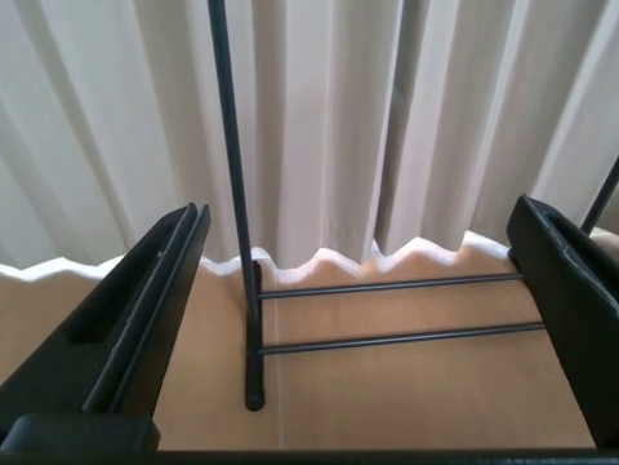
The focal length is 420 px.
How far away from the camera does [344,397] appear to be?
2.898 ft

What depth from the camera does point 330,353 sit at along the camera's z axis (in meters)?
0.963

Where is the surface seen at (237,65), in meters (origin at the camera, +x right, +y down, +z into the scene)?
(-0.136, -0.321, 0.813)

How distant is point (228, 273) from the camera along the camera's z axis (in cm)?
115.3

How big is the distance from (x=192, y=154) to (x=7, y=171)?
413 mm

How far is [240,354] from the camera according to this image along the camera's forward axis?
3.149ft

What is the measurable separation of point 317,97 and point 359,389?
622 mm

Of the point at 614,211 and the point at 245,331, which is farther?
the point at 614,211

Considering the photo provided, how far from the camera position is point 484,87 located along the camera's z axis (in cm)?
86.8

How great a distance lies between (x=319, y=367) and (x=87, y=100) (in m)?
0.723

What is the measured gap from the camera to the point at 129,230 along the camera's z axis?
1.043 m

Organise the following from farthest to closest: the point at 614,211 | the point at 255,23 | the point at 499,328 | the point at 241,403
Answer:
the point at 614,211
the point at 499,328
the point at 241,403
the point at 255,23

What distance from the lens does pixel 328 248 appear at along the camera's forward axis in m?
1.177

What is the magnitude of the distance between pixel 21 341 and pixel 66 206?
1.073ft

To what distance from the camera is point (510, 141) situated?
1018 millimetres

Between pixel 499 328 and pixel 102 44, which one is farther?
pixel 499 328

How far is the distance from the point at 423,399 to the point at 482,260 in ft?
1.605

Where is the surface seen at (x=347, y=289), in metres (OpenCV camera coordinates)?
(0.100, 0.149, 1.095)

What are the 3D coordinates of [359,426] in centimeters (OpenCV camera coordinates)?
(10.0, 38.7, 83.3)

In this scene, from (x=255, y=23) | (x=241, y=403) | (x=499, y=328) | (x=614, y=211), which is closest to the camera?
(x=255, y=23)

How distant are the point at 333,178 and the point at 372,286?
0.301 meters

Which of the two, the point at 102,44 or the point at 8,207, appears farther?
the point at 8,207

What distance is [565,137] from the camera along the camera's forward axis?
1055mm
